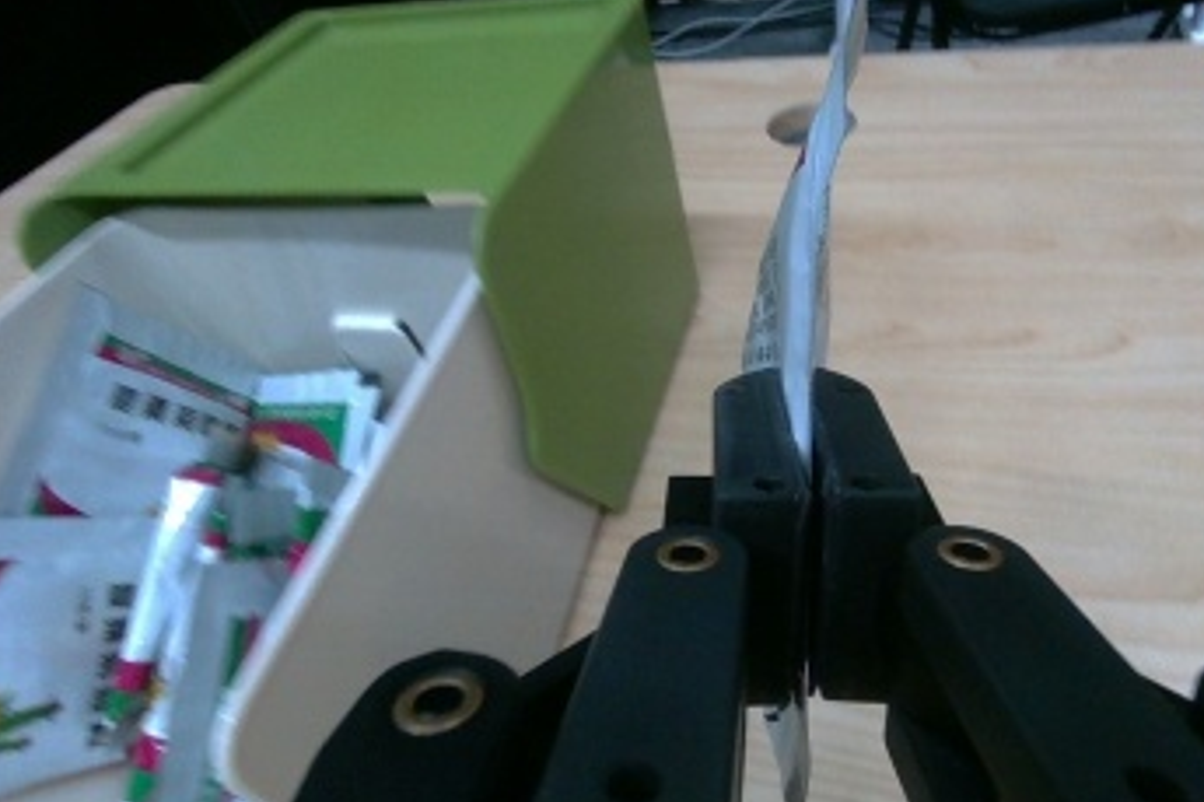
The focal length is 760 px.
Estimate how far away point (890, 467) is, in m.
0.082
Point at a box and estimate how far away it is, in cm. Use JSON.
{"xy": [407, 169], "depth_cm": 18.7}
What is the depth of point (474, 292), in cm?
16.9
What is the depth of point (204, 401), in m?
0.236
